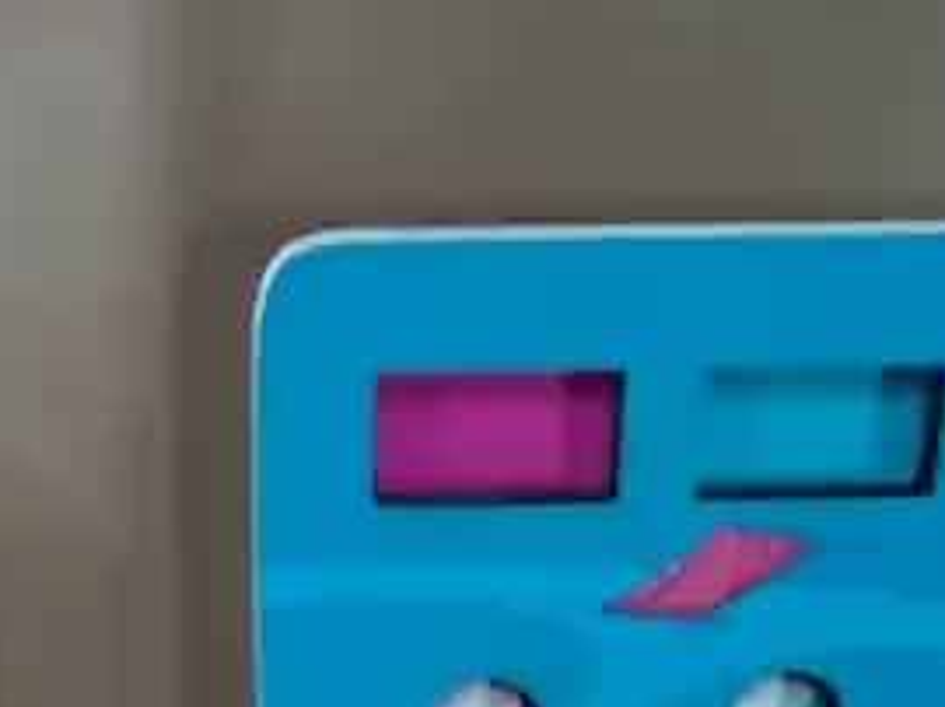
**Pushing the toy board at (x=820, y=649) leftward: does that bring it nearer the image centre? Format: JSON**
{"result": "yes"}

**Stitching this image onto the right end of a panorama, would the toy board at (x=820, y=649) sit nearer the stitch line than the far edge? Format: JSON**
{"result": "no"}

